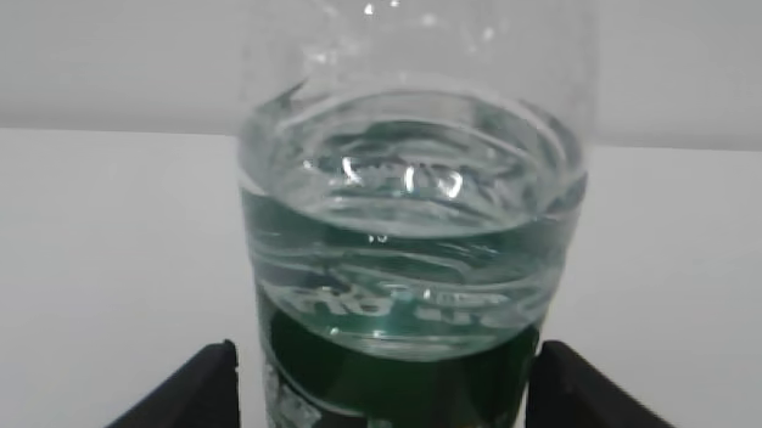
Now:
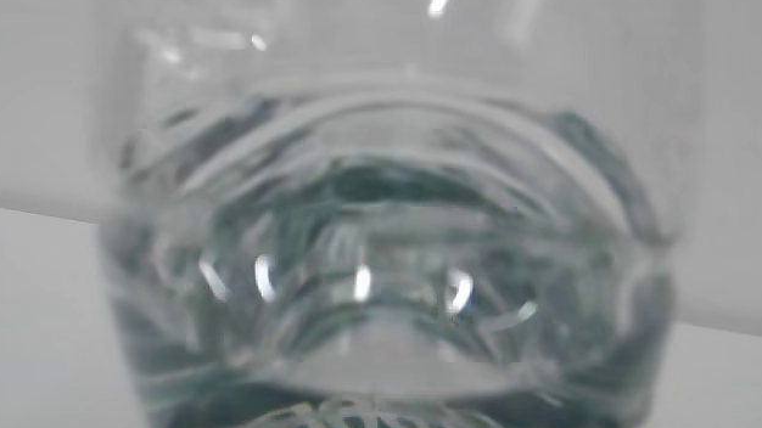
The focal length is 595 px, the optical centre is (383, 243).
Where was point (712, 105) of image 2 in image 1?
out of view
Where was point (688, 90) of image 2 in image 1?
out of view
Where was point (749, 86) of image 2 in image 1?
out of view
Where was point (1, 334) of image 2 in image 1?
out of view
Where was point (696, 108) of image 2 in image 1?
out of view
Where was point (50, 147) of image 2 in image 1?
out of view
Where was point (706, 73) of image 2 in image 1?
out of view
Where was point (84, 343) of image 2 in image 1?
out of view
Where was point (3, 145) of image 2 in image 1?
out of view
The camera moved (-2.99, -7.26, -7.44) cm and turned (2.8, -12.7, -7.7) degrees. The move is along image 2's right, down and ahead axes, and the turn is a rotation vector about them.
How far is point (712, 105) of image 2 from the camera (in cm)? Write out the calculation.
Match in image 1: out of view, so can't triangulate
Estimated depth ≈ 32.4 cm
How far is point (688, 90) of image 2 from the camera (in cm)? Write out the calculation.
Match in image 1: out of view, so can't triangulate
Estimated depth ≈ 32.4 cm
